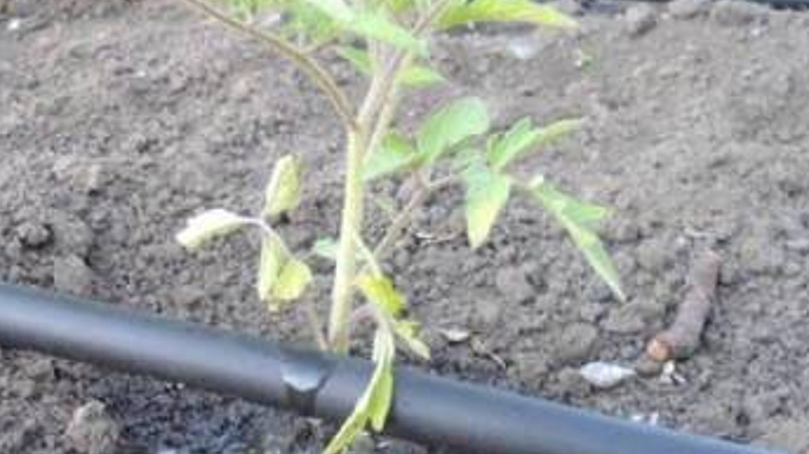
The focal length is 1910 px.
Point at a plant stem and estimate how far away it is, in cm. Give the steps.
Location: (349, 243)
Edge pixels: (337, 351), (358, 128)
Apparent size = sqrt((358 - 337)^2 + (351 - 128)^2) = 224 px
Actual size ≈ 6.6 cm
Depth = focal length * actual size / apparent size = 1910 * 6.6 / 224 = 56.3 cm
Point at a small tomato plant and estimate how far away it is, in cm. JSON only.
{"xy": [384, 67], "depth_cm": 52.6}
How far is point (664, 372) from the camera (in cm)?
62.6
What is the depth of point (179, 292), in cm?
66.3
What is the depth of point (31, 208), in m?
0.680
